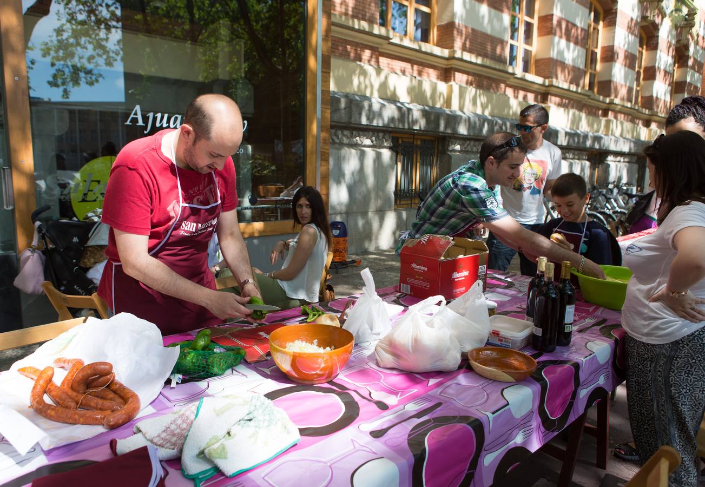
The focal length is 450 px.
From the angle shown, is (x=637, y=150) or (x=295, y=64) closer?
(x=295, y=64)

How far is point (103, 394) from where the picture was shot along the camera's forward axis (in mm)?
1328

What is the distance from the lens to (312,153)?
6043 mm

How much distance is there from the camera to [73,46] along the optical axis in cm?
484

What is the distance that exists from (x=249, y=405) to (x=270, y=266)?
4.90m

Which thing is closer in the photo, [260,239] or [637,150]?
[260,239]

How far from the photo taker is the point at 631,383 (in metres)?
2.08

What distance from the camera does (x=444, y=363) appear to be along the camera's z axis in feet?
5.17

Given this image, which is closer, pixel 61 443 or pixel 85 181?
pixel 61 443

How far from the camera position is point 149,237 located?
1999 mm

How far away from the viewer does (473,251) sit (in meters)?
2.71

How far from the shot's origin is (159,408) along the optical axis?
136cm

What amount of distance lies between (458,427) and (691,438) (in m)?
1.41

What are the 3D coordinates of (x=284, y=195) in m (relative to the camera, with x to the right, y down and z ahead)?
(-0.94, -0.67, 6.18)

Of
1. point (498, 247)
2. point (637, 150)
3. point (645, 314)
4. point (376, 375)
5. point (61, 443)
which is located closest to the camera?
point (61, 443)

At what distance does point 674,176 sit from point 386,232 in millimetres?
7219

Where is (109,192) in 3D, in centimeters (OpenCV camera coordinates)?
(-105, -22, 192)

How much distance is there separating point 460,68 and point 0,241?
922 cm

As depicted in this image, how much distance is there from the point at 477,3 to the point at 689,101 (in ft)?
27.6

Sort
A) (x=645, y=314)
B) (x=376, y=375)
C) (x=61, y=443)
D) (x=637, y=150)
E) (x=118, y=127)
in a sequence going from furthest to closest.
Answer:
(x=637, y=150) > (x=118, y=127) > (x=645, y=314) > (x=376, y=375) > (x=61, y=443)

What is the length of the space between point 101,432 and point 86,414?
7 centimetres

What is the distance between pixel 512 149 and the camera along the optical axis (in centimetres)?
274

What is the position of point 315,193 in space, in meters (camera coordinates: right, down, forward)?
(-0.31, -0.42, 3.70)
